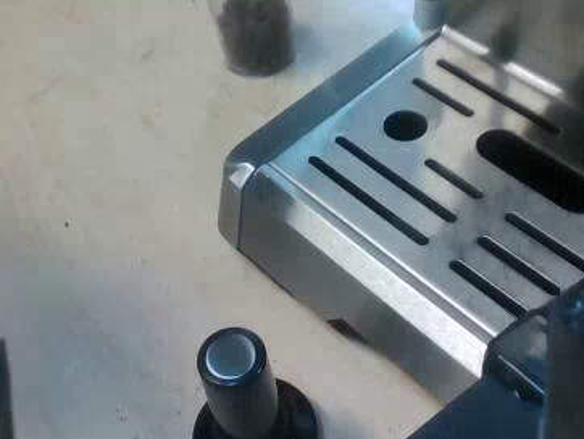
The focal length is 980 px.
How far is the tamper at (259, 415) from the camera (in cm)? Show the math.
Actual size ≈ 4.6 cm
Endpoints: (199, 415), (315, 415)
Apparent size = 315 - 199 = 116 px
Distance = focal length · actual size / apparent size = 980 · 4.6 / 116 = 38.9 cm
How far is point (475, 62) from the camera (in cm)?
44.4
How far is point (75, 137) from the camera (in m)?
0.527
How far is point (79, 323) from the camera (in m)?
0.448
